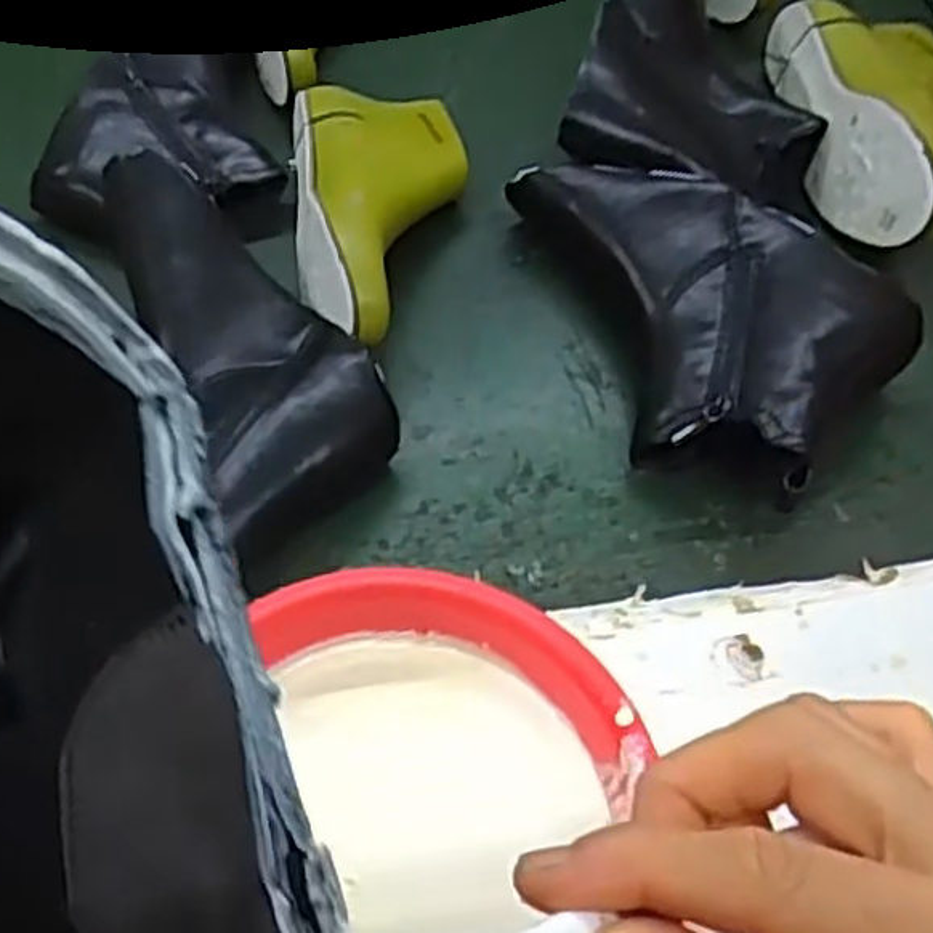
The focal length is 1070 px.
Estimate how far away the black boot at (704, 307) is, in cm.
58.8
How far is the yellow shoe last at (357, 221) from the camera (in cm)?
65.1
